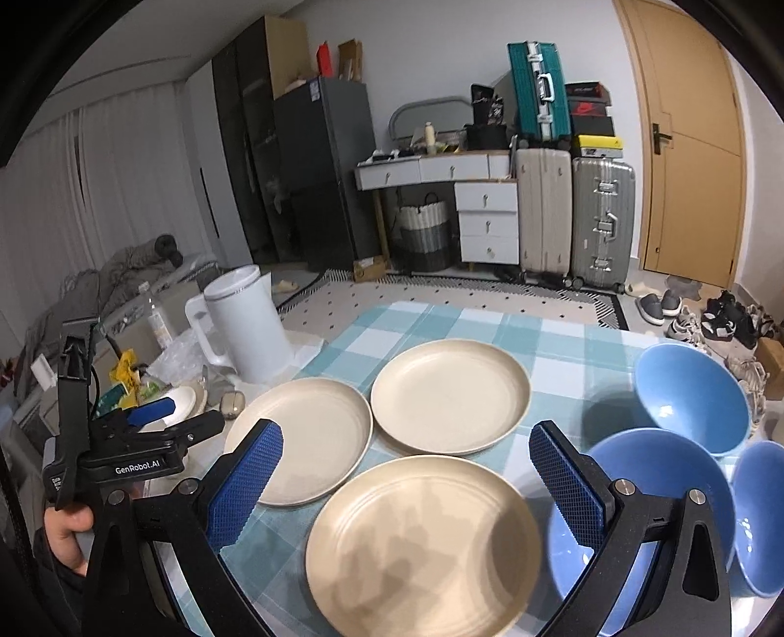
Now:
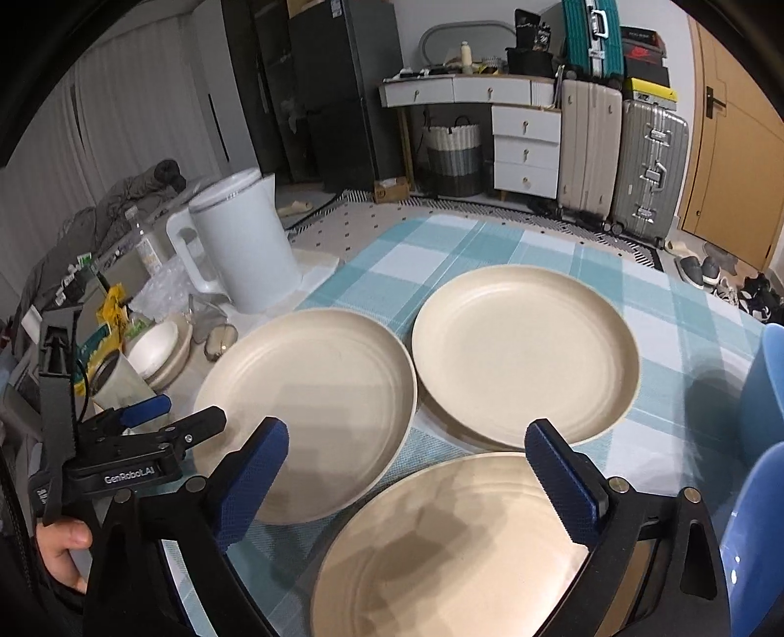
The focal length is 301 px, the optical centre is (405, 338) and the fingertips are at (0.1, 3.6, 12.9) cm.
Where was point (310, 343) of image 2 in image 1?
[302, 402]
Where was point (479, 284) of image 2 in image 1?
[422, 355]
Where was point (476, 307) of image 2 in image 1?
[419, 370]
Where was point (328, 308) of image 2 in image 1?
[315, 377]
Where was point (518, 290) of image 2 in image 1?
[450, 357]
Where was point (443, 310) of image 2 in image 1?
[395, 373]
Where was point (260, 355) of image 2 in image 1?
[265, 413]
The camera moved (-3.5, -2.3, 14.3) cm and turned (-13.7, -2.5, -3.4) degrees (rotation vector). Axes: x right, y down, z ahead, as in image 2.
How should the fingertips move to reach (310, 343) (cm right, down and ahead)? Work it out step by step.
In image 1: (302, 402)
Lens distortion: too large to triangulate
Depth: about 29.2 cm
Right of the camera: about -9.6 cm
Down from the camera: about 0.5 cm
Offset = (right, down, depth) - fingertips = (-9.6, 0.5, 29.2) - (0.1, 3.6, 12.9) = (-9.7, -3.1, 16.3) cm
Is that point where the fingertips would close? no
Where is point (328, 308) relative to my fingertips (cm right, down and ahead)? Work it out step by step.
In image 1: (315, 377)
Lens distortion: small
Without the rotation = (315, 377) rotated by (13.7, 2.5, 3.4) degrees = (329, 300)
Parallax in y = 300 - 308 = -8 px, too small to triangulate
Depth: about 29.4 cm
Right of the camera: about -7.8 cm
Down from the camera: about -3.0 cm
Offset = (right, down, depth) - fingertips = (-7.8, -3.0, 29.4) - (0.1, 3.6, 12.9) = (-7.9, -6.6, 16.5) cm
Is that point where the fingertips would close? no
